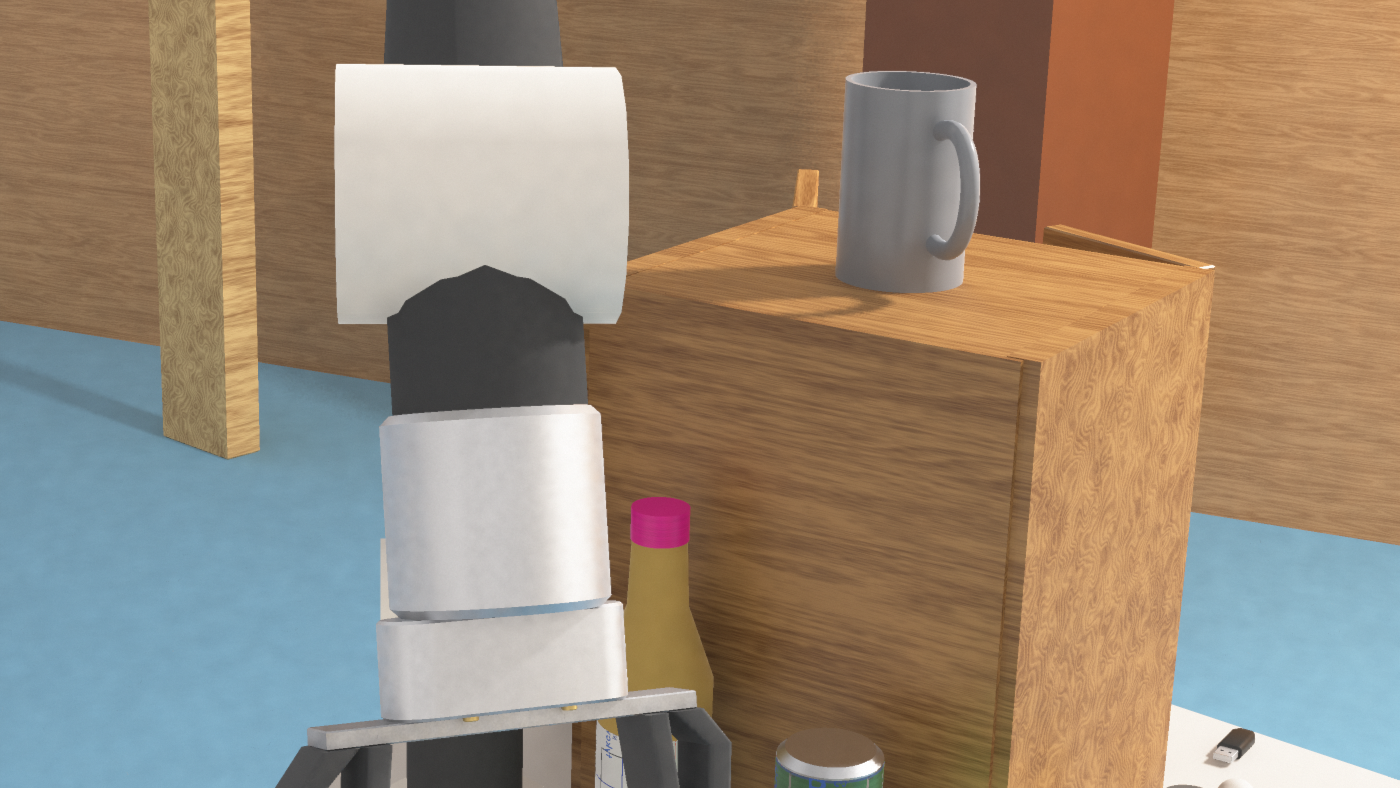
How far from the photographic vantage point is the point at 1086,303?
1.193 m

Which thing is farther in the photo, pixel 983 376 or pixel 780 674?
pixel 780 674

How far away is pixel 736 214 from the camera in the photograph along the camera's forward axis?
171.20 inches

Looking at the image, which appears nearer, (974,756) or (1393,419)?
(974,756)

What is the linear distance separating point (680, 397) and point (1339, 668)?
8.275 ft

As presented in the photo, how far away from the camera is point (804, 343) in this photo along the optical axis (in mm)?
1142

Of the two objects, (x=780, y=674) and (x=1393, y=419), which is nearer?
(x=780, y=674)

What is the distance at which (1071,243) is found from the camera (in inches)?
53.34

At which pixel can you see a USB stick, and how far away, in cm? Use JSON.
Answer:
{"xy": [1234, 745], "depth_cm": 143.3}

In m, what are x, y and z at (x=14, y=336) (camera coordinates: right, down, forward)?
(-1.492, -0.125, 4.997)

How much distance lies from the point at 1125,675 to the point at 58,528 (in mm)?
2916

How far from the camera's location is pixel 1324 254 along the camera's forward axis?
3.935 meters

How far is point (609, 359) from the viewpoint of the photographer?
3.962ft

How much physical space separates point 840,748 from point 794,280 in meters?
0.254

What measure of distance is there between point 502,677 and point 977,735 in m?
0.470

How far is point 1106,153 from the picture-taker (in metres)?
3.409

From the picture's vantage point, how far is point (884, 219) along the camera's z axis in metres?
1.193

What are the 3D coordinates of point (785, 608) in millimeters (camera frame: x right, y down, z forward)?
(44, 111, 1184)
